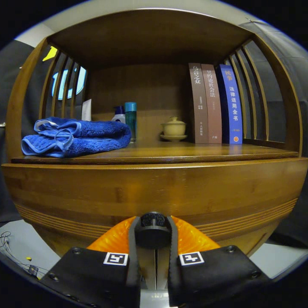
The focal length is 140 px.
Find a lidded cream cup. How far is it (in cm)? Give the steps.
Position in the image: (173, 128)
Edges: (162, 129), (185, 129)
Size in the image = 185 − 162 = 23 px
True size ≈ 6.8 cm
Distance from the camera = focal length × true size ÷ size in the image = 140 × 6.8 ÷ 23 = 41.4 cm
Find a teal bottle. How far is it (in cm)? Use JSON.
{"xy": [130, 120], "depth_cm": 39.4}
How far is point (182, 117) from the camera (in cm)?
47.4
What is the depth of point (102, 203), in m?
0.132
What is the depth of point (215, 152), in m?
0.170
